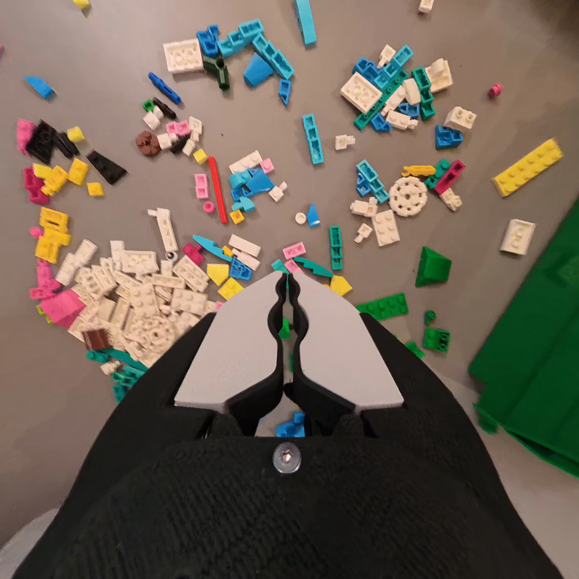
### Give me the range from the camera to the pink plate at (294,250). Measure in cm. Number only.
19

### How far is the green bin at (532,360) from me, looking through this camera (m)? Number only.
0.16

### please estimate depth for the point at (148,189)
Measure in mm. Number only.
182

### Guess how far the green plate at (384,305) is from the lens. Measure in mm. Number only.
191

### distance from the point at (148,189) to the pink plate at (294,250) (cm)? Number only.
12

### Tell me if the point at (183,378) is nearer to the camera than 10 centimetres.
yes

